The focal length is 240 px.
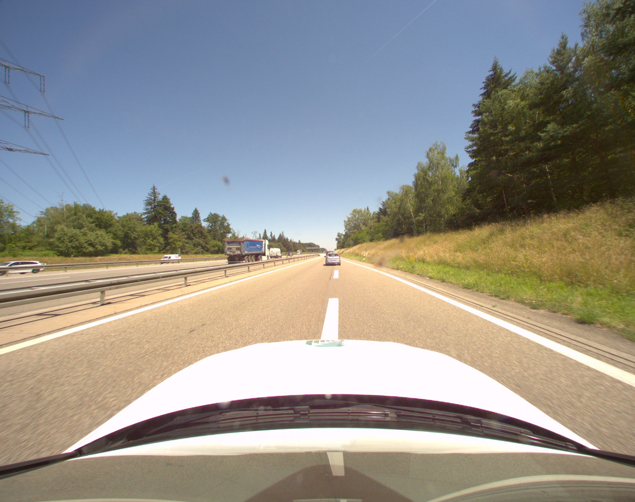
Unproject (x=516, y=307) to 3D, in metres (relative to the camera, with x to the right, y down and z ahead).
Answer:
(4.96, 1.45, 6.07)

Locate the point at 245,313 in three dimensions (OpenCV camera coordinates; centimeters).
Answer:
(-196, 161, 606)

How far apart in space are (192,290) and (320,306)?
6.13 m

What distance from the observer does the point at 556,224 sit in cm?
1150

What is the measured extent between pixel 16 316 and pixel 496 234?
2039cm

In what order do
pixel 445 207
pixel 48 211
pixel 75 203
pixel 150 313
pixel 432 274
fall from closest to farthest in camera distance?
pixel 150 313
pixel 432 274
pixel 445 207
pixel 48 211
pixel 75 203

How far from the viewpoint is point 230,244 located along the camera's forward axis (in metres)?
28.6

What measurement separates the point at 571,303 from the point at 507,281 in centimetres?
334

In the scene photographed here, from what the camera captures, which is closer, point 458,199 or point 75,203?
point 458,199

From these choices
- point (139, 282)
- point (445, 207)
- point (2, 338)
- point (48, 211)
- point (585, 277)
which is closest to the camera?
point (2, 338)

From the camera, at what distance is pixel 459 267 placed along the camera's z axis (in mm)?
13468

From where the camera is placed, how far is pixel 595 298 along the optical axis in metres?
5.51

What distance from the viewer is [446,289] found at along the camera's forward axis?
923 centimetres

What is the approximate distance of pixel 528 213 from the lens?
878 inches

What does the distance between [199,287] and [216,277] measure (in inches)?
175

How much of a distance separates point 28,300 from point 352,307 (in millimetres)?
7439

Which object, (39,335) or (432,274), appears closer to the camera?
(39,335)

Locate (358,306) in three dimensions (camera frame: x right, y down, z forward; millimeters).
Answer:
(1013, 1570, 6669)

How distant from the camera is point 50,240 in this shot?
58.9 metres

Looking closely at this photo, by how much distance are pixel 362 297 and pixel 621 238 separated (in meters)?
8.65

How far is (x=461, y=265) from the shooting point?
1346cm

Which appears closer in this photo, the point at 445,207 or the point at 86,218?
the point at 445,207

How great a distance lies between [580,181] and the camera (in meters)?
15.2
